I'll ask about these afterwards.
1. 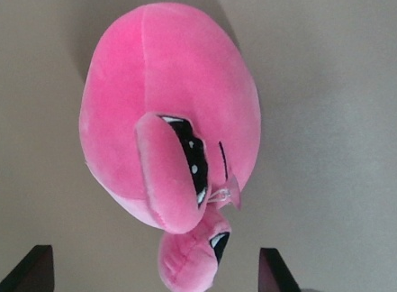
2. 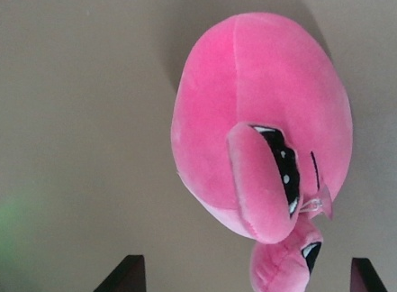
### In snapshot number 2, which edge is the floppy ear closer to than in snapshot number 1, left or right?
Right.

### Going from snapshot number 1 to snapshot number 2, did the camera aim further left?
Yes.

